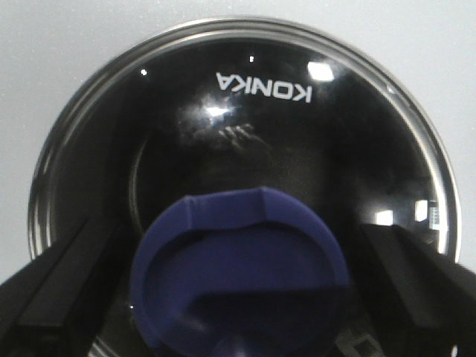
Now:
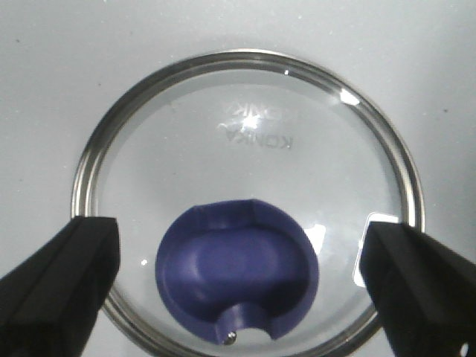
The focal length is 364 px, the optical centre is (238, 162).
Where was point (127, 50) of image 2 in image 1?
out of view
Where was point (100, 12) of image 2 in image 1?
out of view
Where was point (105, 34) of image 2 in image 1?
out of view
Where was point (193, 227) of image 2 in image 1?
moved
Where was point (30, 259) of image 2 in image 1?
on the gripper
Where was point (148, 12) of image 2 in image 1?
out of view
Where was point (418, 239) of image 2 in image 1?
on the gripper
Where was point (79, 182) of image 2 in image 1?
out of view
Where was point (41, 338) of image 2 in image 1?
on the gripper
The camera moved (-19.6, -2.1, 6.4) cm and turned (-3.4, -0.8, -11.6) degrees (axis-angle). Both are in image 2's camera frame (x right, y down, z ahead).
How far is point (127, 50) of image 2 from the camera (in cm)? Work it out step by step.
Same point in image 1: out of view, so can't triangulate
Depth ≈ 18.4 cm
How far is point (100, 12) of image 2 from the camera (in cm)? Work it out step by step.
Same point in image 1: out of view, so can't triangulate
Depth ≈ 18.2 cm
